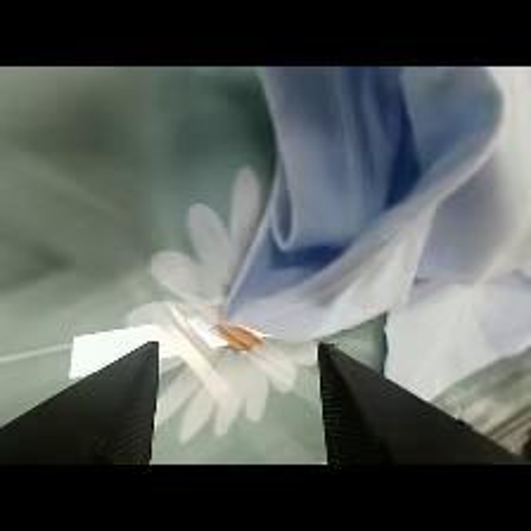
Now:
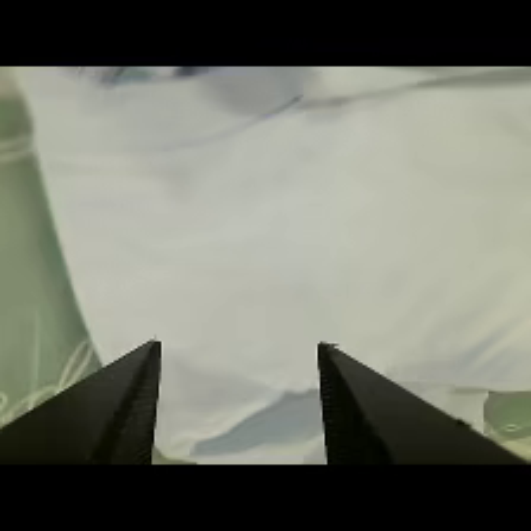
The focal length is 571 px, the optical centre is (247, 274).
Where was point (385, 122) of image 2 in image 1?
out of view
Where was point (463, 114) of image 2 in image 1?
out of view
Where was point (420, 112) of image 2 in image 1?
out of view
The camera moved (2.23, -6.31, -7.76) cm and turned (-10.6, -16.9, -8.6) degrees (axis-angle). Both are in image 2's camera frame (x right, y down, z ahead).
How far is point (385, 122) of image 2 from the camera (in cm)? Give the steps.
In image 1: out of view, so can't triangulate
Estimated depth ≈ 23.5 cm
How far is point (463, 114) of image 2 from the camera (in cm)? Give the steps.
In image 1: out of view, so can't triangulate
Estimated depth ≈ 24.8 cm
